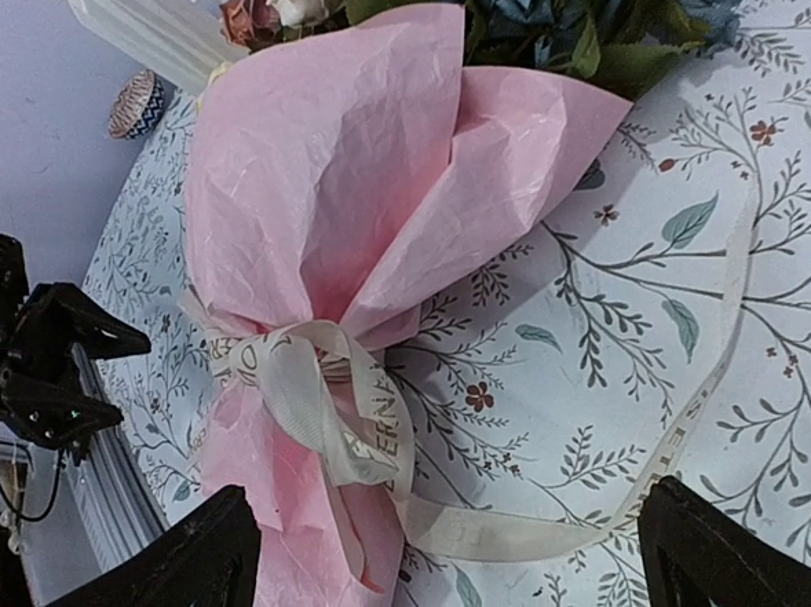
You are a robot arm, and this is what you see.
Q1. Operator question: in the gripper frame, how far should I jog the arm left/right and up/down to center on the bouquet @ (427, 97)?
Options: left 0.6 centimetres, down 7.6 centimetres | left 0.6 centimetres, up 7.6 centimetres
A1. left 0.6 centimetres, up 7.6 centimetres

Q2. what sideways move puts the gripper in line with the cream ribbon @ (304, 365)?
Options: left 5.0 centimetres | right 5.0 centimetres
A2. left 5.0 centimetres

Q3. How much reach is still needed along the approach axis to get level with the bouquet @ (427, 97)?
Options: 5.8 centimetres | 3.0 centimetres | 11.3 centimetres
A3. 11.3 centimetres

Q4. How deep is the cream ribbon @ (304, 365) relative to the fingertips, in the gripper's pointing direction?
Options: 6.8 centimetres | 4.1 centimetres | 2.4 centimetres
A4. 6.8 centimetres

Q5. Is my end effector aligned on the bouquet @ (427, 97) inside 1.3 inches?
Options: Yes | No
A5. No

